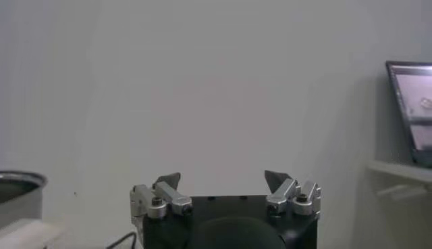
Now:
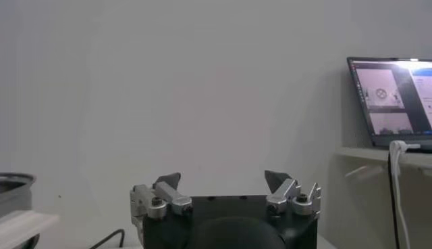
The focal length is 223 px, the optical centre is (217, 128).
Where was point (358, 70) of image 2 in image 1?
[398, 77]
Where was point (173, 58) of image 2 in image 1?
[195, 58]
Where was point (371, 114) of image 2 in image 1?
[413, 127]
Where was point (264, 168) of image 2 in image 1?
hidden
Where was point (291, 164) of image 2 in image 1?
[316, 176]
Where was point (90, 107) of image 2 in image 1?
[109, 105]
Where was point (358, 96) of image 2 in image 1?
[398, 106]
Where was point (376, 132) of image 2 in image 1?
[419, 148]
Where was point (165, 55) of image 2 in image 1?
[187, 55]
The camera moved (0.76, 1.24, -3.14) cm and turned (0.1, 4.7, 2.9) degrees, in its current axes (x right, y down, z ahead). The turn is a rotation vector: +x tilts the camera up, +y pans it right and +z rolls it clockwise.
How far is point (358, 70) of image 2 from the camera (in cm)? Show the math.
In image 1: (398, 77)
Lens distortion: small
With the camera's turn undone = (398, 77) rotated by (-0.1, -4.7, -2.9) degrees = (367, 72)
Shift in x = 367 - 358 = 9 px, too small to triangulate
Depth ≈ 64.4 cm
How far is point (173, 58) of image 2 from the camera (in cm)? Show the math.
In image 1: (195, 58)
Lens distortion: small
With the camera's turn undone = (195, 58) rotated by (-0.1, -4.7, -2.9) degrees = (173, 59)
Shift in y = 59 - 58 = 1 px, too small to triangulate
Depth ≈ 58.1 cm
